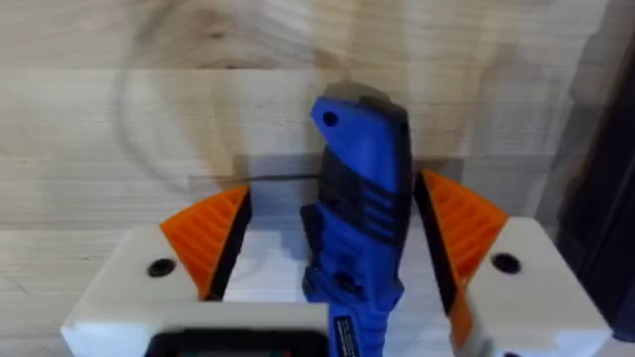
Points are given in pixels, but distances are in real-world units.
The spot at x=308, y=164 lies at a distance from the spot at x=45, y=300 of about 194 mm.
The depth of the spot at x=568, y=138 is 200 mm.
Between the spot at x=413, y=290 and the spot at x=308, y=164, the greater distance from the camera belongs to the spot at x=413, y=290.
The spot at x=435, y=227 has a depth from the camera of 175 mm.
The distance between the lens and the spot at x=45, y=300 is 233 mm.
